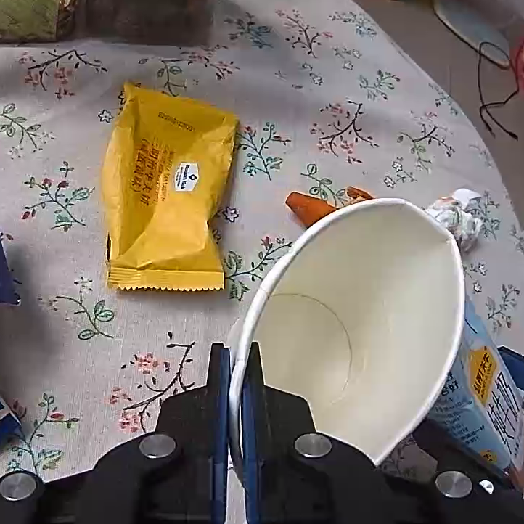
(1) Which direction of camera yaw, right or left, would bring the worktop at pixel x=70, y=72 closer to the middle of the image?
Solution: left
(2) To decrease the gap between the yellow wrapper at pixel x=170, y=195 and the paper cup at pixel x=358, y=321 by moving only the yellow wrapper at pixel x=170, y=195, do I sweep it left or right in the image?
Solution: right
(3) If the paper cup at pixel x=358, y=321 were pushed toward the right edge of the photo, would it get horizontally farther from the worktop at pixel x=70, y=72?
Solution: yes
